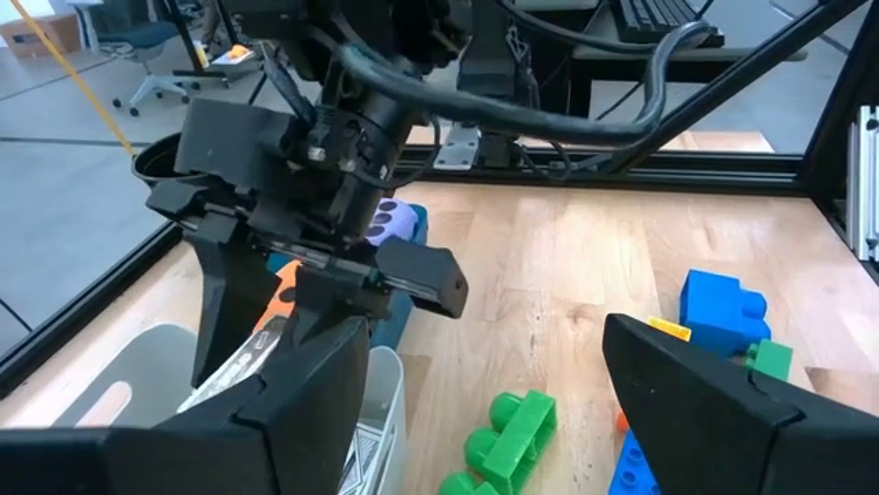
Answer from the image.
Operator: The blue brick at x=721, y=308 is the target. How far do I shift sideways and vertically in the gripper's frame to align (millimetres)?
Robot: 207 mm right / 104 mm down
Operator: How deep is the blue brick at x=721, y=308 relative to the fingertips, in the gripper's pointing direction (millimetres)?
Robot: ~215 mm
